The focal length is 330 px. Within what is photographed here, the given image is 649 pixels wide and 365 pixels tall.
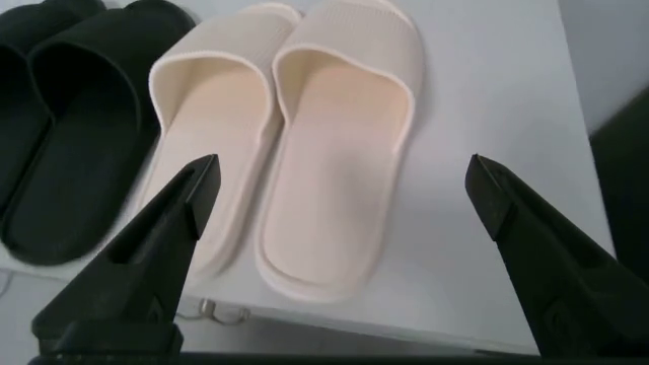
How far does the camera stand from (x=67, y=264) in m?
0.250

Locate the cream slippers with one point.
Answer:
(228, 112)
